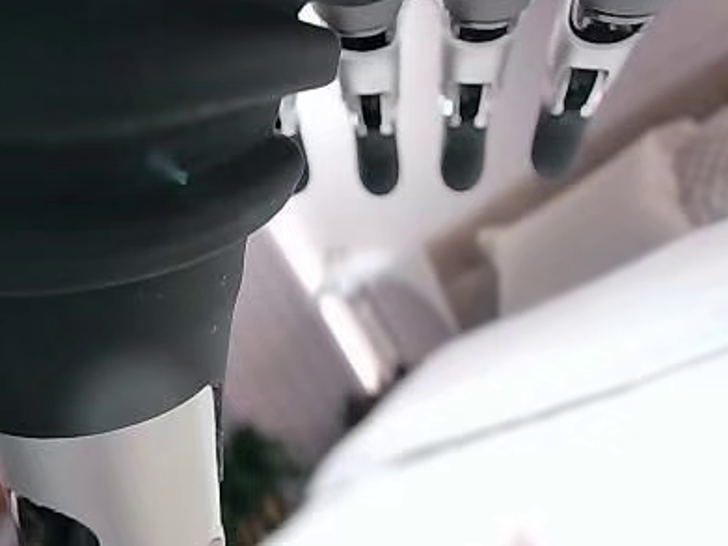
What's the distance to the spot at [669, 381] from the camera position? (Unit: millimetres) 691 millimetres
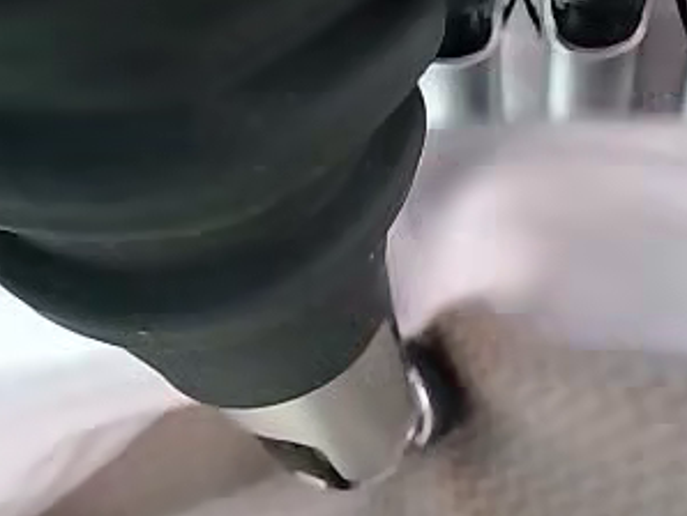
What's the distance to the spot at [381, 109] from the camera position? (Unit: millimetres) 66 millimetres
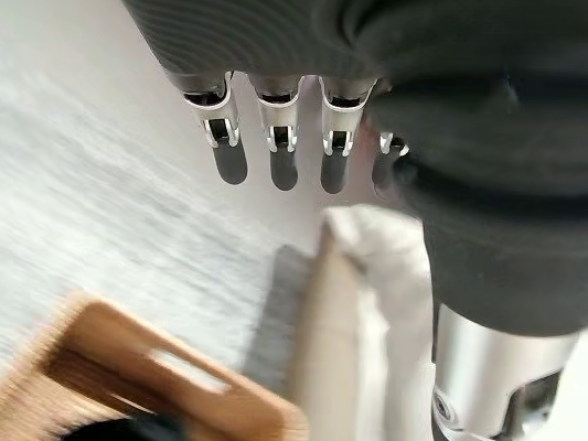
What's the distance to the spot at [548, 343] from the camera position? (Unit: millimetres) 68 millimetres
